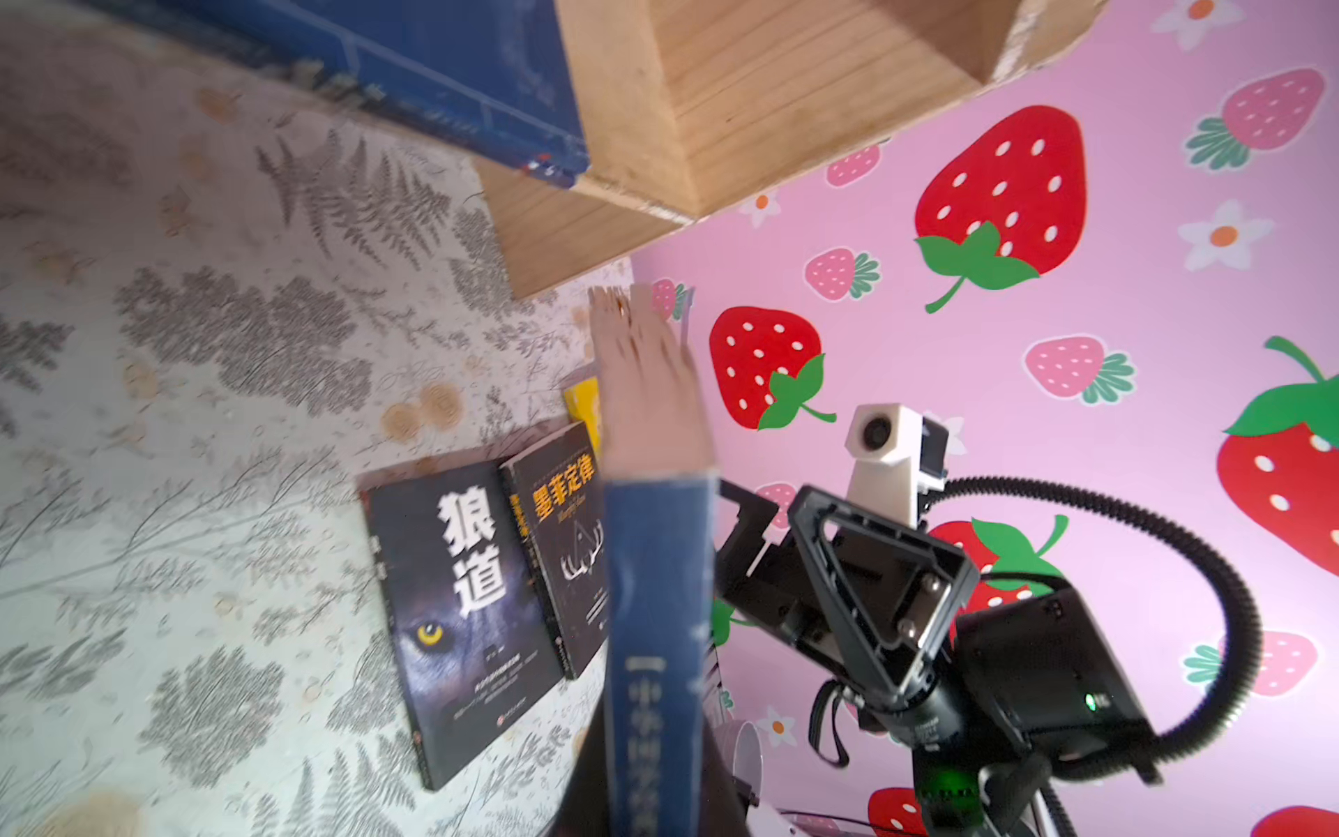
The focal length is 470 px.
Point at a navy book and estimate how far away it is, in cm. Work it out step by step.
Pixel: (476, 660)
Edges: (433, 475), (494, 738)
Size in pixels = √((494 − 433)² + (738 − 475)²) = 270 px
Real size ≈ 20.4 cm
Distance = focal length × real size / size in pixels = 470 × 20.4 / 270 = 35.5 cm
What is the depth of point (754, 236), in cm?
67.7
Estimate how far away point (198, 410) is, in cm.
26.1
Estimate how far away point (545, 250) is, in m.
0.455
